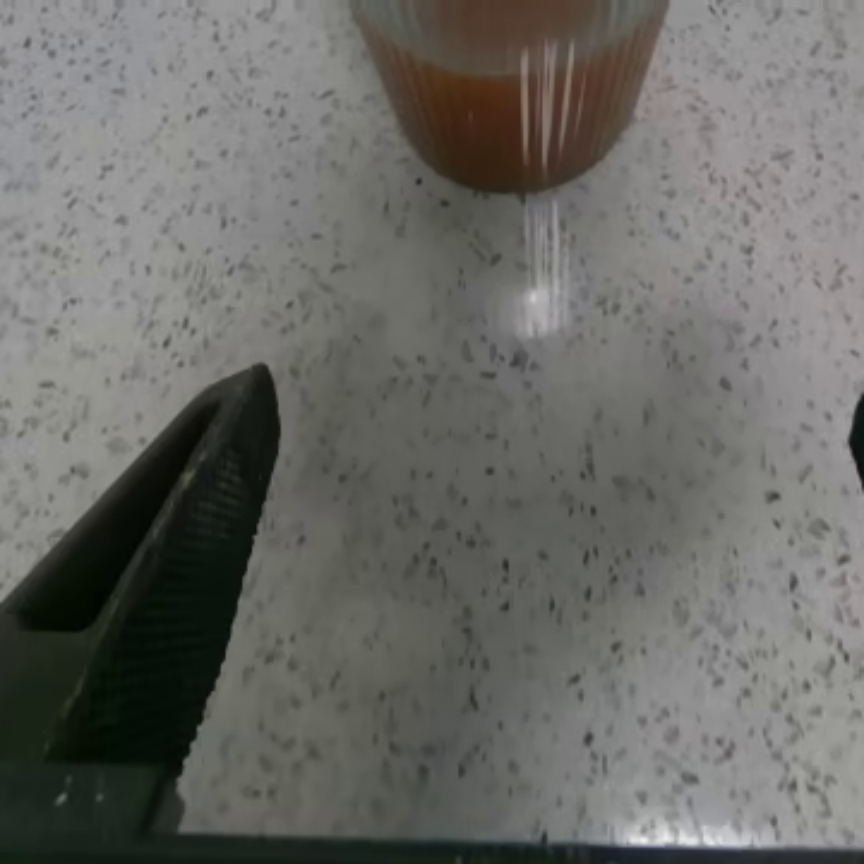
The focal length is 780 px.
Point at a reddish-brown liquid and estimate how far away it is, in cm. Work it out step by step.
Pixel: (502, 154)
Endpoints: (390, 96), (637, 96)
Apparent span = 637 - 390 = 247 px
True span ≈ 6.0 cm
Depth = focal length × true span / apparent span = 780 × 6.0 / 247 = 18.9 cm
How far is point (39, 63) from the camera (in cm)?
23.4
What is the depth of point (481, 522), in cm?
20.1
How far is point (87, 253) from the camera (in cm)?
22.1
